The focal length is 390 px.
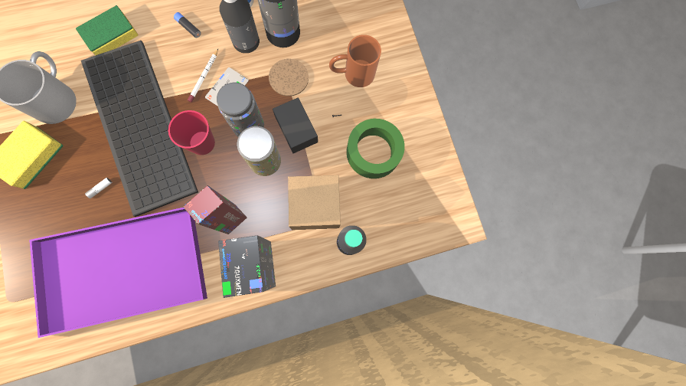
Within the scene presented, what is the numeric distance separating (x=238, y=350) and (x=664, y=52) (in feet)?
7.167

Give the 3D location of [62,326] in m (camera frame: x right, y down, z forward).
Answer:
(-0.526, 0.251, 0.727)

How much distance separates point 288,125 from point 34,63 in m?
0.482

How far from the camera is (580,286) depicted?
1508 millimetres

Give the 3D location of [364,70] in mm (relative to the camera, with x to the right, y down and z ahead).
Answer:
(42, -246, 777)

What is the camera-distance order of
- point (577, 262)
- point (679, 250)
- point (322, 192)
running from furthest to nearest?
1. point (577, 262)
2. point (679, 250)
3. point (322, 192)

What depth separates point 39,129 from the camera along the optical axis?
0.787 metres

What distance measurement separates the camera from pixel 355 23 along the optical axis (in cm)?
88.1

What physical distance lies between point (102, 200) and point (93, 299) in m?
0.191

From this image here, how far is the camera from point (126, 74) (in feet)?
2.660

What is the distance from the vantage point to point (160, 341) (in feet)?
4.581

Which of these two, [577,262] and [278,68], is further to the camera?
[577,262]

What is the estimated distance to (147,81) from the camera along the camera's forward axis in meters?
0.810

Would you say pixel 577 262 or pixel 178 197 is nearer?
pixel 178 197

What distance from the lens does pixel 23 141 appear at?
754 millimetres

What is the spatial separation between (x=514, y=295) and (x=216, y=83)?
1302 millimetres

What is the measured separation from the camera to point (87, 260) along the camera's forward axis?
751 mm

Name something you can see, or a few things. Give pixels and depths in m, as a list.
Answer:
- sponge [26, 155]: 0.749 m
- box [214, 211]: 0.600 m
- coaster [289, 77]: 0.841 m
- battery [98, 188]: 0.768 m
